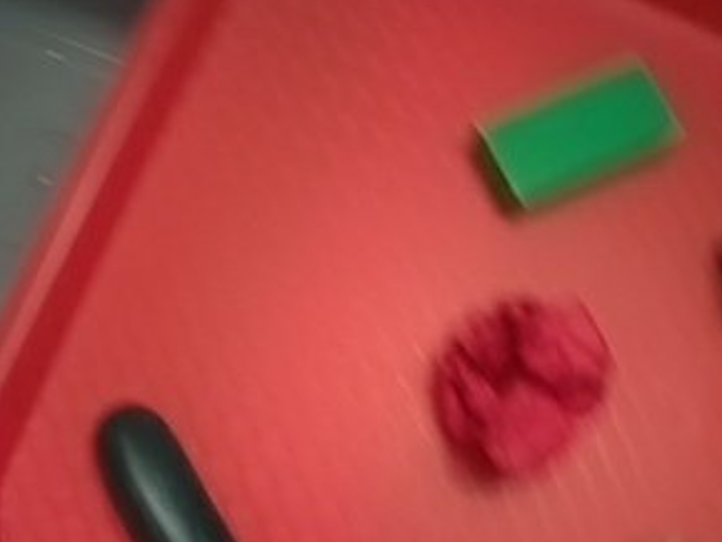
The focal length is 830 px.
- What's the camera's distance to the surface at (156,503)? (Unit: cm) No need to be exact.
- 23 cm
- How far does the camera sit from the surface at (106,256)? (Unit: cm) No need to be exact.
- 27 cm
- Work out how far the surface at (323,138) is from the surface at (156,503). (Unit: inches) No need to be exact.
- 5 in
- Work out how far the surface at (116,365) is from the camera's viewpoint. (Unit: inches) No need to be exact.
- 10 in
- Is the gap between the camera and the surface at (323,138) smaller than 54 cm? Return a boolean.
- true
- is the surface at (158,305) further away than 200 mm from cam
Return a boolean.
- true
